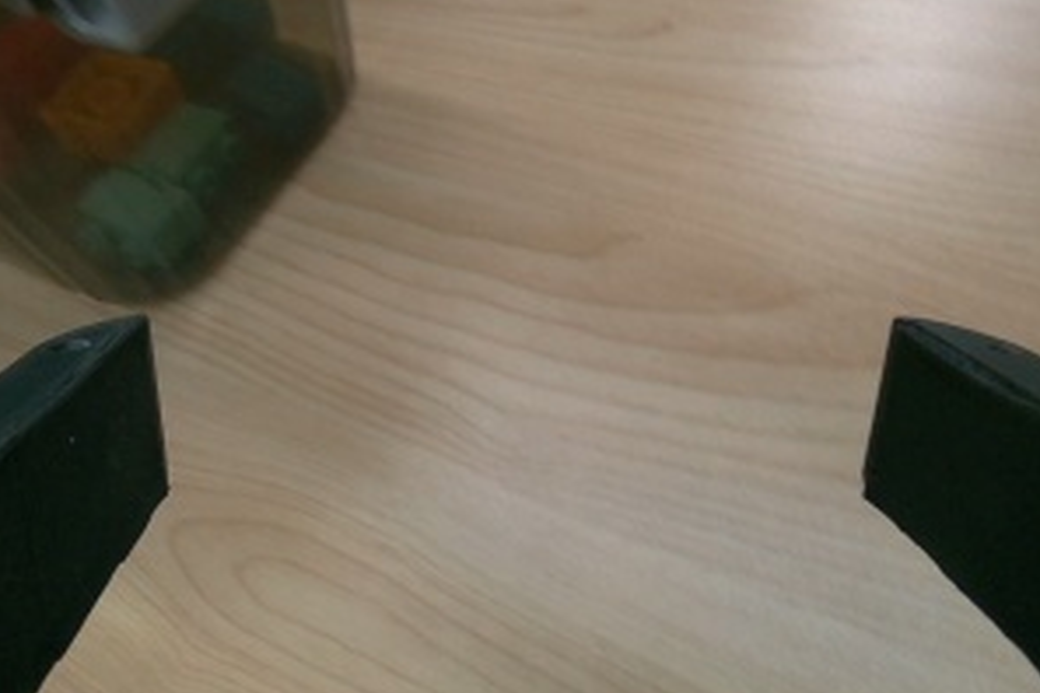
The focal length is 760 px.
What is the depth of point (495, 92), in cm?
26.9
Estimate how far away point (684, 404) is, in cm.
19.4
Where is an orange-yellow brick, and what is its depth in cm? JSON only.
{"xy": [120, 96], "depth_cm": 19.4}
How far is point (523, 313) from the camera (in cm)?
21.7
